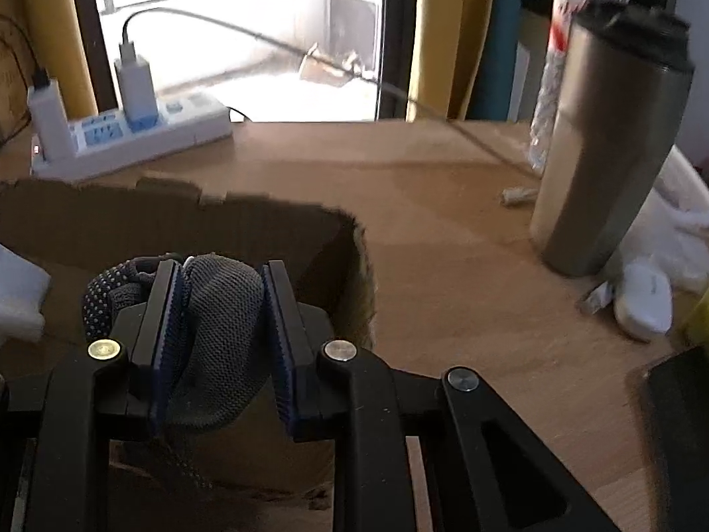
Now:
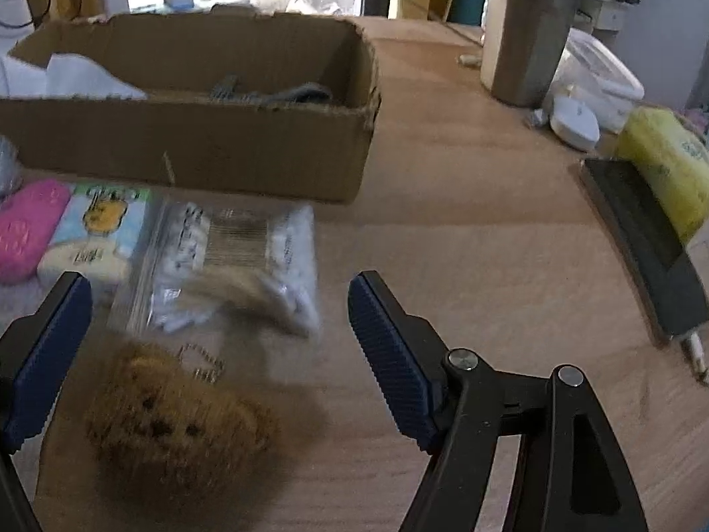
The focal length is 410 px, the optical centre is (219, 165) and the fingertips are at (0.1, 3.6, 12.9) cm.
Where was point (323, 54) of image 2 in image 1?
[306, 249]
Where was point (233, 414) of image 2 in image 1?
out of view
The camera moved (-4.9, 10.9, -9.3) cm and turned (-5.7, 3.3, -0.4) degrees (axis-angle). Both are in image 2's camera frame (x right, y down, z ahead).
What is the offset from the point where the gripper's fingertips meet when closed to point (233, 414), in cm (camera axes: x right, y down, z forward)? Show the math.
In image 1: out of view, so can't triangulate
Depth by eye ≈ 12.4 cm
Right of the camera ≈ 0.5 cm
Down from the camera ≈ 8.7 cm
From the fingertips = (right, down, depth) - fingertips = (0.5, 8.7, 12.4) - (0.1, 3.6, 12.9) = (0.4, 5.1, -0.5) cm
Between the fingers? no
